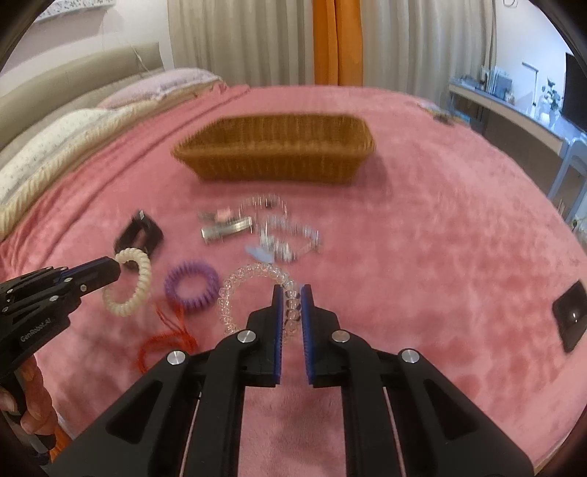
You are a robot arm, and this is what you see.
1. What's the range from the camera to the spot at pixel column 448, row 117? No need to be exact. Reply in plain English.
From the look of it, the spot at pixel column 448, row 117 is 27 inches from the camera.
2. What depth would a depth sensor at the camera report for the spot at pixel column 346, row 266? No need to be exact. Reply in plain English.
The estimated depth of the spot at pixel column 346, row 266 from the camera is 8 inches.
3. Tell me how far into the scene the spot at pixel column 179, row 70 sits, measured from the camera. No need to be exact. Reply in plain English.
The image puts the spot at pixel column 179, row 70 at a depth of 37 inches.
